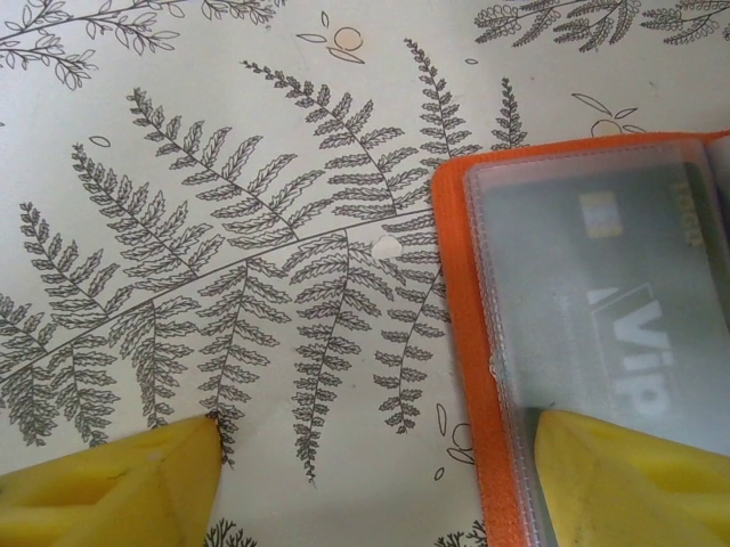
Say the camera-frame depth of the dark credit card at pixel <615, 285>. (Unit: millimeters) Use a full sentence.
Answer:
The dark credit card at pixel <615, 285> is at a depth of 102 mm.
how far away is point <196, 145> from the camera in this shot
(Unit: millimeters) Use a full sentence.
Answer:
The depth of point <196, 145> is 109 mm.
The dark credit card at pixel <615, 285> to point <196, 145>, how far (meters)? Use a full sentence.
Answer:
The distance separating the dark credit card at pixel <615, 285> and point <196, 145> is roughly 0.106 m.
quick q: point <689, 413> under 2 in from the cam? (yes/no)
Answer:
no
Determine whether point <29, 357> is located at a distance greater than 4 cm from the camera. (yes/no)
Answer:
yes
